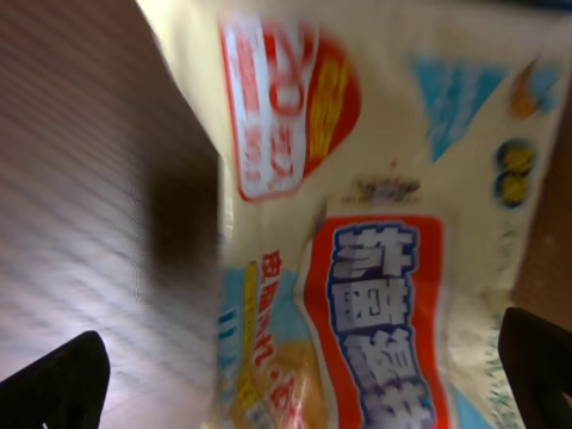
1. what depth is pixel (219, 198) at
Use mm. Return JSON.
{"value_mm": 129}
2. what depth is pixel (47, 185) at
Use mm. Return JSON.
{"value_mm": 120}
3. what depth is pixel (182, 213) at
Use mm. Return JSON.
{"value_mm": 128}
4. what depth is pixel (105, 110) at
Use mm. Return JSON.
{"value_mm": 119}
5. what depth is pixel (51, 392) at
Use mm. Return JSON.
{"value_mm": 70}
